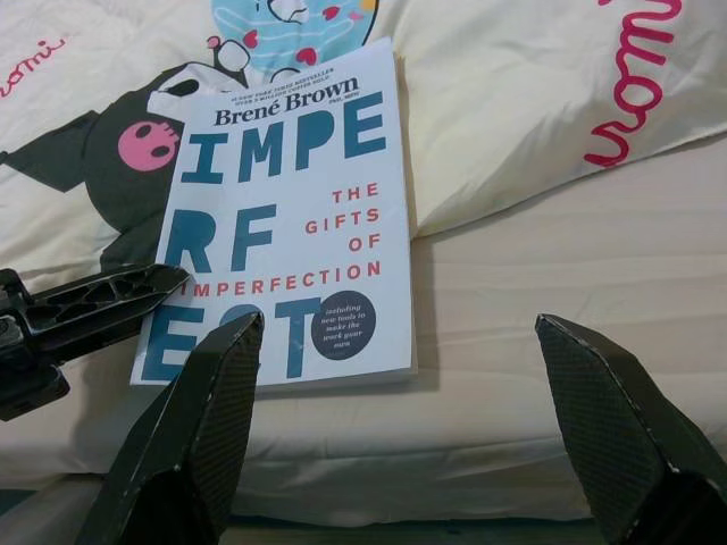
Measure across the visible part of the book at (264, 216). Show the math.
True size ≈ 13.9 cm
Edges: (163, 222), (406, 209)
Size in pixels = √((406 - 163)² + (222 - 209)²) = 243 px
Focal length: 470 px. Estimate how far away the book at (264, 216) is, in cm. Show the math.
Depth = focal length · true size / size in pixels = 470 · 13.9 / 243 = 26.9 cm
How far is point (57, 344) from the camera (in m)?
0.206
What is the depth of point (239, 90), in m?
0.300
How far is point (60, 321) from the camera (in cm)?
20.5
